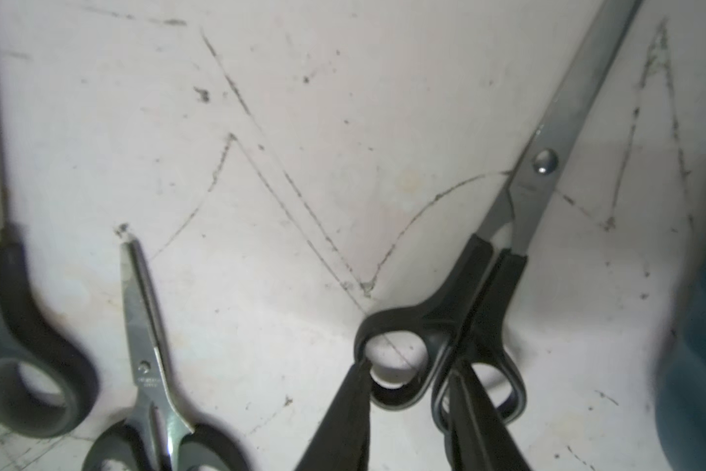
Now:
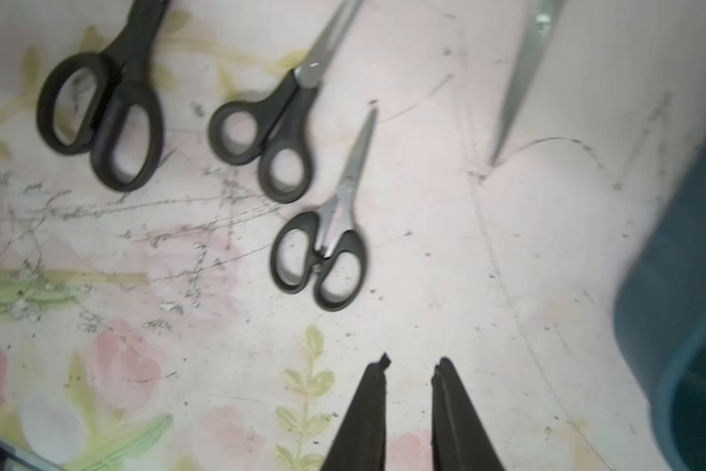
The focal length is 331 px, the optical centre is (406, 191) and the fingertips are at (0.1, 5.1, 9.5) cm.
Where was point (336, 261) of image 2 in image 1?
out of view
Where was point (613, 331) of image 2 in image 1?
[658, 435]
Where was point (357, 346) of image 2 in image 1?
out of view
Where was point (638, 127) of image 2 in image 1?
[624, 108]
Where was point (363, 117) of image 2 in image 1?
[120, 259]
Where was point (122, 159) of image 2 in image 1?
out of view
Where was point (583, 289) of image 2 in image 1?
[597, 390]
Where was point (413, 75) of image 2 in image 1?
[165, 159]
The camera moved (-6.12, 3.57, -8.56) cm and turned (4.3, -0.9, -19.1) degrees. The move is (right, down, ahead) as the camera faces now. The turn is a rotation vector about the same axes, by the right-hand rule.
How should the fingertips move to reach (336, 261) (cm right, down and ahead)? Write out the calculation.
Same point in image 1: out of view, so can't triangulate
Estimated depth ≈ 20.4 cm
Right of the camera ≈ -4.3 cm
Down from the camera ≈ 4.0 cm
Offset = (right, down, depth) − fingertips = (-4.3, 4.0, 20.4) − (0.1, 5.1, 9.5) = (-4.4, -1.1, 10.9) cm
Between the fingers? no
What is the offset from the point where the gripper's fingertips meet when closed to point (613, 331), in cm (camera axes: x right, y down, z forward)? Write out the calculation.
Same point in image 1: (658, 435)
Lens distortion: small
Without the rotation = (658, 435) rotated by (-4.3, 0.9, 19.1) degrees = (578, 556)
Shift in y = 556 − 331 = 225 px
Pixels from centre = 556 − 191 = 365 px
Depth = (focal length × move down − pixels from centre × move ahead) / shift = (331 × 3.57 − 365 × (-8.56)) / 225 = (1181.67 − (-3124.4)) / 225 = 4306.07 / 225 = 19.1 cm
Right of the camera ≈ 12.0 cm
Down from the camera ≈ 7.5 cm
Offset = (right, down, depth) − fingertips = (12.0, 7.5, 19.1) − (0.1, 5.1, 9.5) = (11.9, 2.4, 9.6) cm
Between the fingers? no
